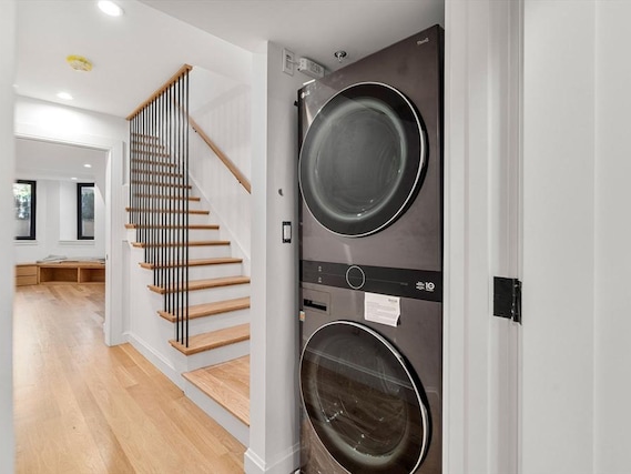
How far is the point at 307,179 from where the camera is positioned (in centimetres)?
138

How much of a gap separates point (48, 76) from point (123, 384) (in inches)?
91.5

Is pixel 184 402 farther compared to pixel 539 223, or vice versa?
pixel 184 402

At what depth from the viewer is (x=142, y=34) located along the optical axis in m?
1.69

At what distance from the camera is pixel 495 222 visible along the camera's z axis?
0.74 m

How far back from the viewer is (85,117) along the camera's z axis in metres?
2.88

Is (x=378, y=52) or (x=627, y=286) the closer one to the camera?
(x=627, y=286)

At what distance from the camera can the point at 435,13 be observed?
1261 millimetres

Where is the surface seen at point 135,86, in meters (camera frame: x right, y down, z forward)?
(-1.41, -1.18, 2.40)

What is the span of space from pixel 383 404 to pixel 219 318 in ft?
5.50

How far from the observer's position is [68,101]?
2662 mm

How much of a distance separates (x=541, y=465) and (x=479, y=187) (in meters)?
0.60

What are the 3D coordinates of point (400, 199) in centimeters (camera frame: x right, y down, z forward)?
(29, -13, 107)

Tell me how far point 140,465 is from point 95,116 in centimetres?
299

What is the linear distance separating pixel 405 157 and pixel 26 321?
4954 millimetres

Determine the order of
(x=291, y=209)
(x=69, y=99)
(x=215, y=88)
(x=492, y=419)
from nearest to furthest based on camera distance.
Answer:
(x=492, y=419), (x=291, y=209), (x=69, y=99), (x=215, y=88)

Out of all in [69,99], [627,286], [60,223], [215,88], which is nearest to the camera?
[627,286]

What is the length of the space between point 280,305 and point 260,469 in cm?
75

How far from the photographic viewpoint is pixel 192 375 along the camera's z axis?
211 centimetres

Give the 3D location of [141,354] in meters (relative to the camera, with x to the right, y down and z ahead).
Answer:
(-1.64, 1.10, 2.87)

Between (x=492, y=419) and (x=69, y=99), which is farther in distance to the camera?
(x=69, y=99)

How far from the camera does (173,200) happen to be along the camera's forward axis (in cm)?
290

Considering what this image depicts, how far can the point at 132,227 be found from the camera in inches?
121
